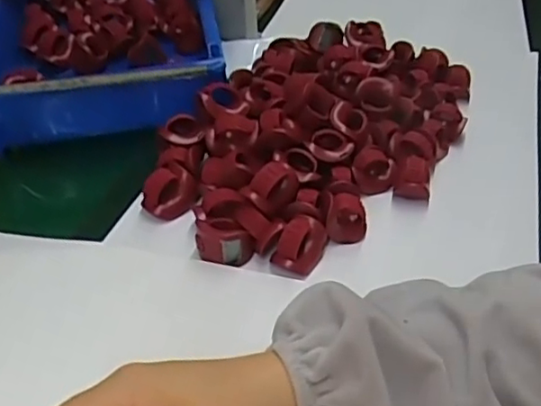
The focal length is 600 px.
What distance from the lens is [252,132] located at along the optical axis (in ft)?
1.57

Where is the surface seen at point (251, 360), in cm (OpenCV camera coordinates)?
(-0.9, 7.8, 29.4)

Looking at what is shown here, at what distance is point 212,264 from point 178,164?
0.09m

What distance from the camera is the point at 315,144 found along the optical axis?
0.47m

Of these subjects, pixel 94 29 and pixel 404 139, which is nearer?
pixel 404 139

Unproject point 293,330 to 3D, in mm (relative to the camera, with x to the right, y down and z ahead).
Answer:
(12, 66, 306)

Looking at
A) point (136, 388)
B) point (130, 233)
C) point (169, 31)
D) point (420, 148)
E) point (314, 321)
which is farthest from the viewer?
point (169, 31)

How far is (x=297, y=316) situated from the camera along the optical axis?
307 millimetres

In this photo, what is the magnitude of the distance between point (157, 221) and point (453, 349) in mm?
256

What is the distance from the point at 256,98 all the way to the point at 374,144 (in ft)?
0.35

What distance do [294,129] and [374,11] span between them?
37.13 inches

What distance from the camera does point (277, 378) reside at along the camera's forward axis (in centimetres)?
28.2

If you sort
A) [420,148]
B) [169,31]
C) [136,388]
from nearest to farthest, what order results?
[136,388], [420,148], [169,31]

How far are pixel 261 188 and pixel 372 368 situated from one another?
186 mm

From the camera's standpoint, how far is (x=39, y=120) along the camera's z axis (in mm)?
544

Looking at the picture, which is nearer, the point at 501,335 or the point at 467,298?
the point at 501,335

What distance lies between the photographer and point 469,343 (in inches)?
11.06

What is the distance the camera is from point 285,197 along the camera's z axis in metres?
0.43

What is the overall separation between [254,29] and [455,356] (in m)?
0.52

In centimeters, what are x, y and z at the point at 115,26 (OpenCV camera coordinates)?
(-15.1, -17.3, 64.7)

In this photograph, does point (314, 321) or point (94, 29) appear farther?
point (94, 29)

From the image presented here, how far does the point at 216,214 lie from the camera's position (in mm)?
445

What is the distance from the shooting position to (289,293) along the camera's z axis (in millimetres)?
413
